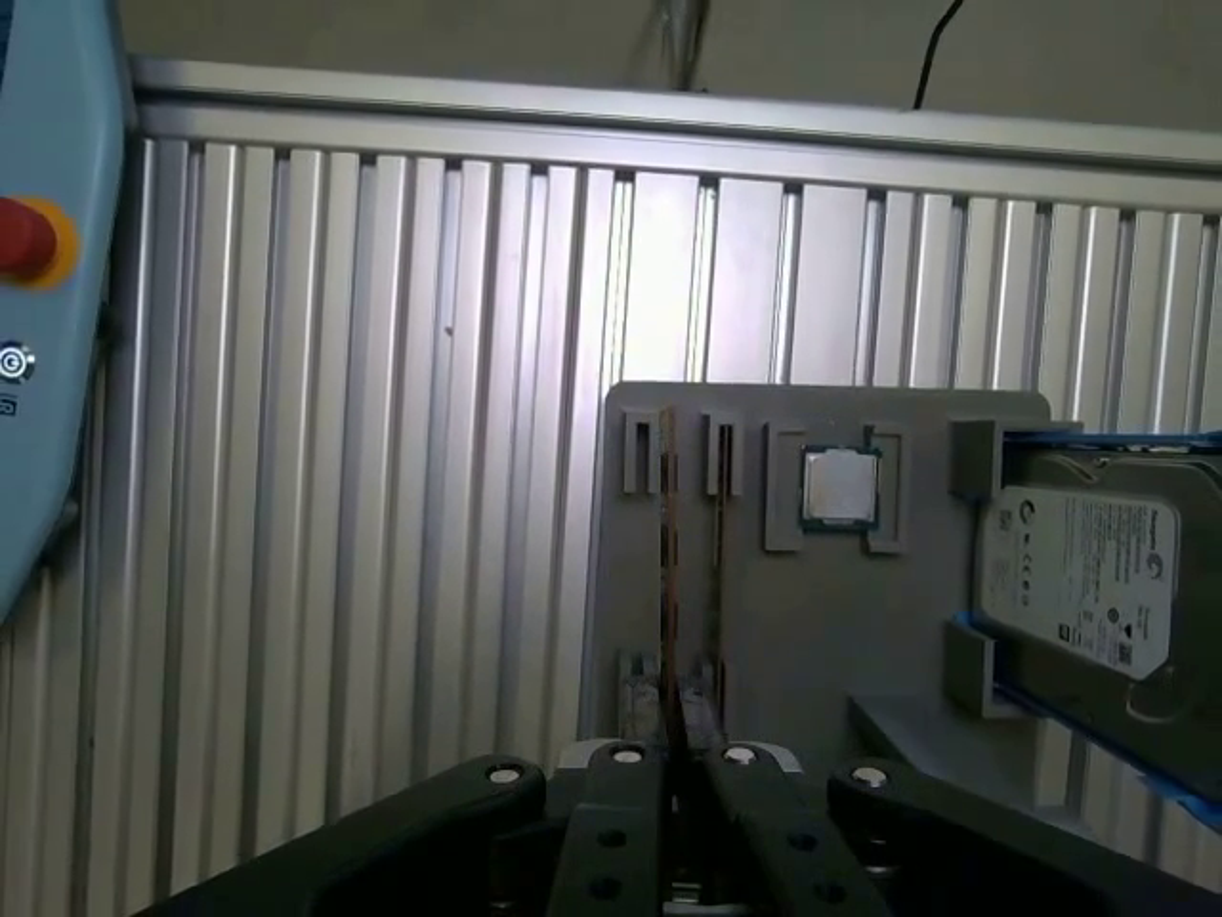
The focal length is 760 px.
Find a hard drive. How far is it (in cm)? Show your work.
Position in the image: (1100, 530)
Edges: (1098, 438), (1098, 740)
Size in pixels = 740 - 438 = 302 px
Actual size ≈ 10.4 cm
Distance = focal length * actual size / size in pixels = 760 * 10.4 / 302 = 26.2 cm
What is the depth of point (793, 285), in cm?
34.8
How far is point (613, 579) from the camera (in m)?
0.35
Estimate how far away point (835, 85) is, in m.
0.35
